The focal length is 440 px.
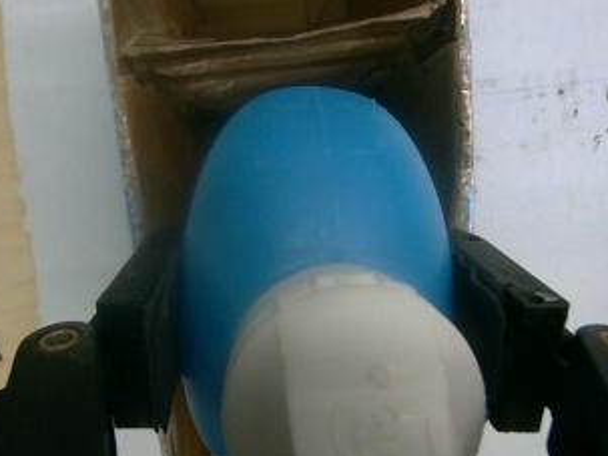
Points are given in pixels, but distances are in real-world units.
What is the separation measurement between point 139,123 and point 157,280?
0.250 ft

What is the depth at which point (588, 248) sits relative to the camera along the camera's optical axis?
1.045 ft

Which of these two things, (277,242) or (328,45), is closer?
(277,242)

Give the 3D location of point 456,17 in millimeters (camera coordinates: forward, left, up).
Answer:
(129, -44, 61)

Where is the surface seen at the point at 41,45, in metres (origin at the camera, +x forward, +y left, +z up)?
(0.280, 0.179, 0.125)

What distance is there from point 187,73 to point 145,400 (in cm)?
12.6

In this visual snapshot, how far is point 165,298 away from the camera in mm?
80

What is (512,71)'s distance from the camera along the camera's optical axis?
0.30 metres

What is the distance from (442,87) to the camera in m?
0.14

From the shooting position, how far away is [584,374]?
7.0cm

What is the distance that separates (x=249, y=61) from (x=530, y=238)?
24.4 cm

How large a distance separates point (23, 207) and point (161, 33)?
21.6cm

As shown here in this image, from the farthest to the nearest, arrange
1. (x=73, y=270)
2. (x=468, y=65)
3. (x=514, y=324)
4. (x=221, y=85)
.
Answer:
(x=73, y=270) > (x=221, y=85) > (x=468, y=65) > (x=514, y=324)

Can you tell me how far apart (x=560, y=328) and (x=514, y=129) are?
0.858 ft

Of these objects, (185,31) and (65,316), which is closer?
(185,31)

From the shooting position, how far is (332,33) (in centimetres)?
13.4

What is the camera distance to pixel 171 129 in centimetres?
17.1

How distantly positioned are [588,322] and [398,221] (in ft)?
1.02

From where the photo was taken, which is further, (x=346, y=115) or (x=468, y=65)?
(x=468, y=65)

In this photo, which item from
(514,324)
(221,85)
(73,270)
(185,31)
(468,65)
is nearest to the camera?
(514,324)

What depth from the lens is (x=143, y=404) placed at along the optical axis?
0.07m

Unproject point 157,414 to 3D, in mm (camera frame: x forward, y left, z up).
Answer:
(76, 26, -34)

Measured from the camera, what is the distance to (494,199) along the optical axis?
309 millimetres
